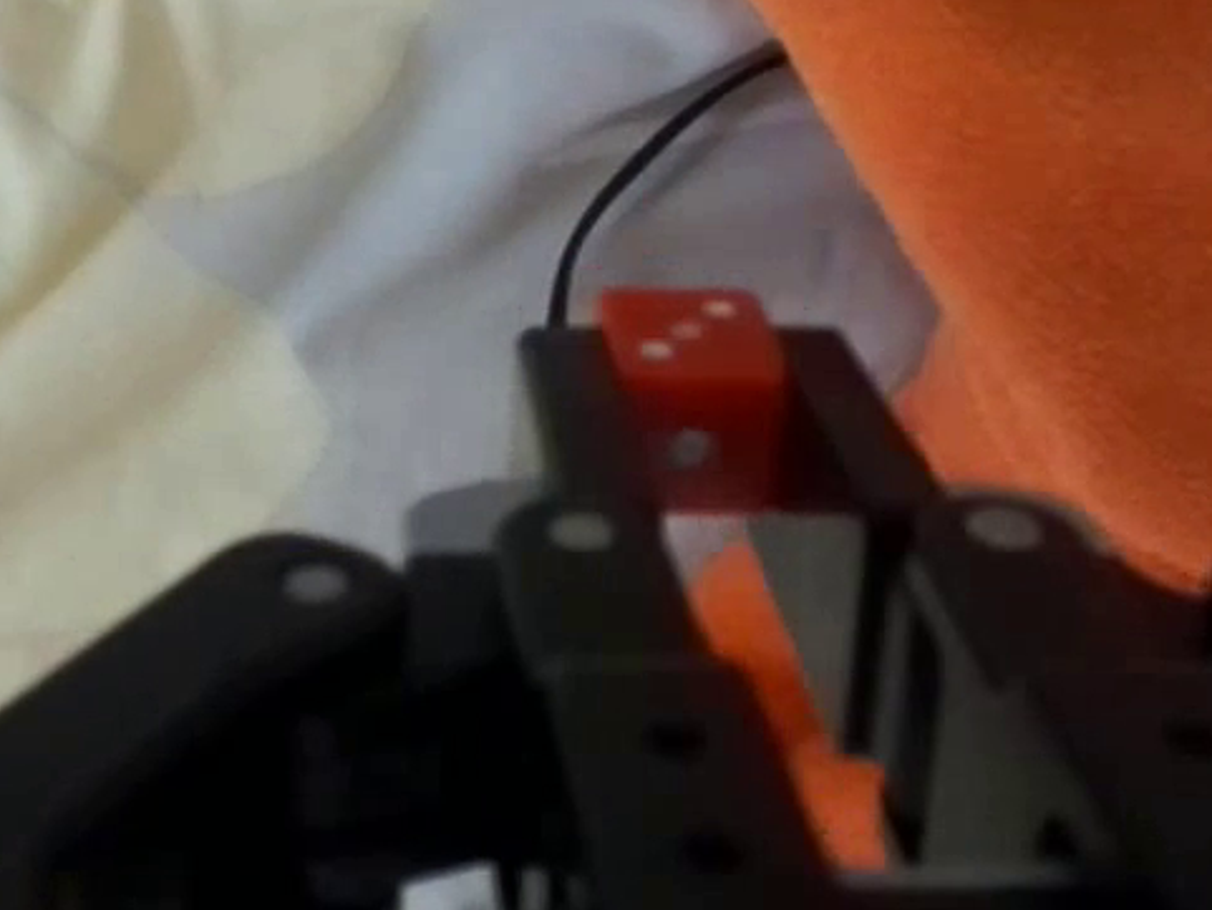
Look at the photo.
(1) how wide would u say the die is
Solution: around 1.4 cm
(2) Work out how far the die is from the camera's viewpoint.
Solution: around 15.3 cm
(3) How long is the die in reality?
Solution: around 2.1 cm
